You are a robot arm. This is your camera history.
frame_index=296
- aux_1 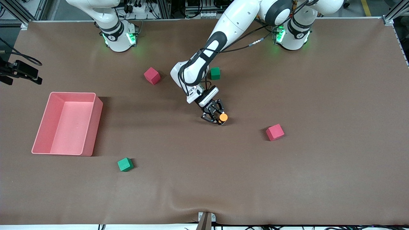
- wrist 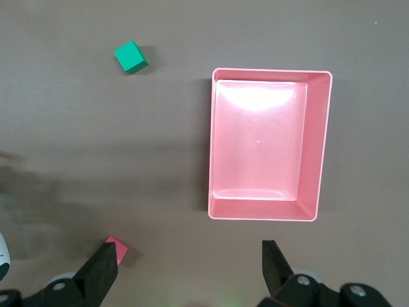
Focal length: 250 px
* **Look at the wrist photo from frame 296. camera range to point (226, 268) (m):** 0.680
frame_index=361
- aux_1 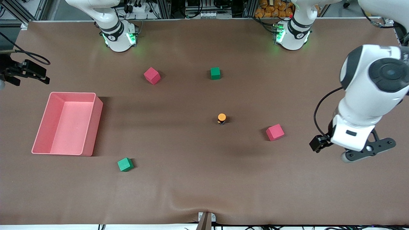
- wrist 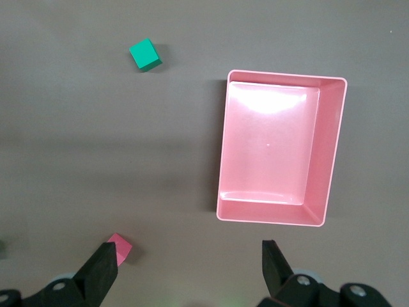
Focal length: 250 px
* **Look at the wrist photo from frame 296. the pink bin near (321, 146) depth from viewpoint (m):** 0.522
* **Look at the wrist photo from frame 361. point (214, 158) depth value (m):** 0.622
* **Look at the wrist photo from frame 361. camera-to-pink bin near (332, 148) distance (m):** 0.521
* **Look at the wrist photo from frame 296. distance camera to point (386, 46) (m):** 0.565
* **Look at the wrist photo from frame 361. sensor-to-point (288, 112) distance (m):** 0.596
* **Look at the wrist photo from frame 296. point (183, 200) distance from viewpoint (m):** 0.645
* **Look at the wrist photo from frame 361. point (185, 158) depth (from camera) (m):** 0.624
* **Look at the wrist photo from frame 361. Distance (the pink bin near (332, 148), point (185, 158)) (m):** 0.338
